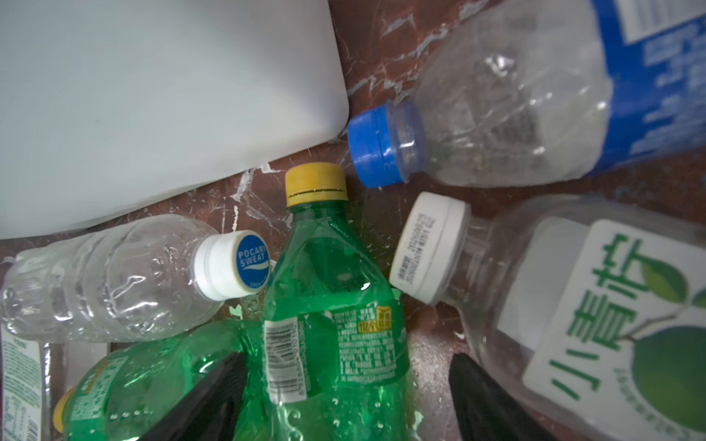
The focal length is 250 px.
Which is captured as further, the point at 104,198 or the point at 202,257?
the point at 104,198

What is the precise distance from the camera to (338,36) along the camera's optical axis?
13.4cm

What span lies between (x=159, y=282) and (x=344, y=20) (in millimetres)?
154

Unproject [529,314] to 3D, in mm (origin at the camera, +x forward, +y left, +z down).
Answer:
(74, -55, 25)

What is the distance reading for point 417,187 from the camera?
122mm

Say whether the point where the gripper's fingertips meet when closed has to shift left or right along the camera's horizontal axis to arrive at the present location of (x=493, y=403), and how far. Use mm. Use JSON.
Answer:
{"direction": "right", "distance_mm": 42}

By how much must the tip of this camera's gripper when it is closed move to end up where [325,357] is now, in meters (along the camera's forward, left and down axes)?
(0.008, 0.006, 0.002)

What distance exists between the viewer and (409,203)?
0.12 metres

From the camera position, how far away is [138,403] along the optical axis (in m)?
0.12

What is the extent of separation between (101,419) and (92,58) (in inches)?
5.81

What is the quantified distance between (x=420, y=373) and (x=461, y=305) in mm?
63

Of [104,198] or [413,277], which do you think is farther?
[104,198]

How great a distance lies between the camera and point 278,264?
4.45 inches

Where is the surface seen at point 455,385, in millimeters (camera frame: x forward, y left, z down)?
(90, -41, 56)

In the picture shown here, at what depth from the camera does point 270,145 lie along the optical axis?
0.404 ft

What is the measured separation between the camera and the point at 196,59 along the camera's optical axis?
0.08 meters

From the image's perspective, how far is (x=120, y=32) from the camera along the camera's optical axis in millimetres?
70

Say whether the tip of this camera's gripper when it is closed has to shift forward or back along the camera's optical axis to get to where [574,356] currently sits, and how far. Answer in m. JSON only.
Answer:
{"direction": "back", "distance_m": 0.024}

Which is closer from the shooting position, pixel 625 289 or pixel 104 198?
pixel 625 289

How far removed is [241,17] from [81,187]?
13.4 cm

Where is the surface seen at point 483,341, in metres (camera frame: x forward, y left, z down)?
(0.079, -0.044, 0.036)

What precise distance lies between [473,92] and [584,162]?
37 millimetres

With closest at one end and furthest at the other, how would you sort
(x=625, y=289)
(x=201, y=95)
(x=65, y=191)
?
(x=625, y=289) < (x=201, y=95) < (x=65, y=191)

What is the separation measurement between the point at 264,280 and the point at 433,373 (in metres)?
0.10

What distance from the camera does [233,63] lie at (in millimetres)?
90

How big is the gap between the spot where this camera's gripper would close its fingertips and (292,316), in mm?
26

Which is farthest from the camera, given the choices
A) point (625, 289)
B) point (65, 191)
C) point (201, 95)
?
point (65, 191)
